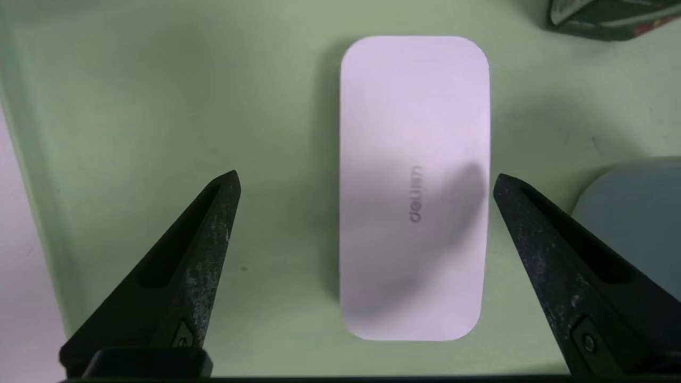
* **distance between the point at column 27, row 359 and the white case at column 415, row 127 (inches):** 9.1
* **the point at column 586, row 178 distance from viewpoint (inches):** 6.6
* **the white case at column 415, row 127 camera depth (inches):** 5.4
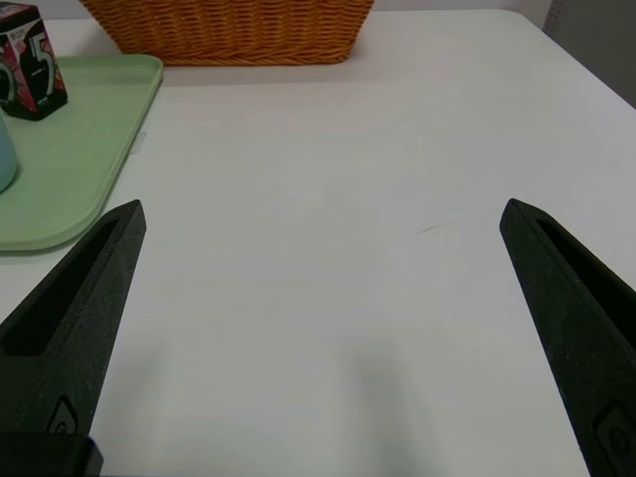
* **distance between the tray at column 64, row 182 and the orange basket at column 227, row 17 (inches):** 8.3
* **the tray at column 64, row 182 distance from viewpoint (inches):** 11.9
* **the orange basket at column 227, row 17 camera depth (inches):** 16.0
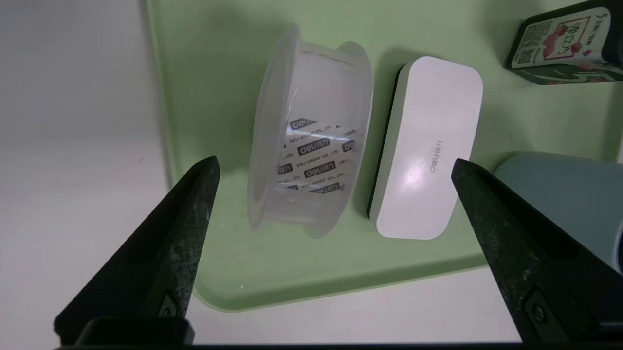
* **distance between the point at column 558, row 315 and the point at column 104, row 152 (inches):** 9.2
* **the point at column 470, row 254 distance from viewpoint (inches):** 11.3
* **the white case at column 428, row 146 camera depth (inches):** 8.5
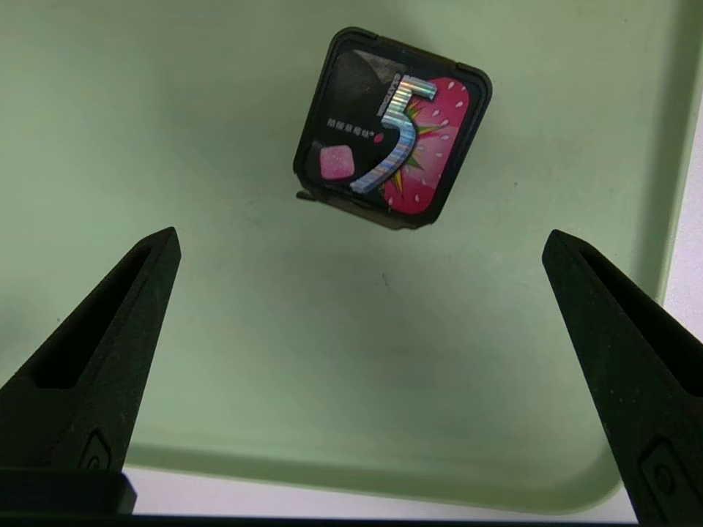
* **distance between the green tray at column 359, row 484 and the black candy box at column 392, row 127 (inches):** 8.0
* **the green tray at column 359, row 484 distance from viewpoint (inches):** 9.9
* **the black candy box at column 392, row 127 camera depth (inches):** 4.7
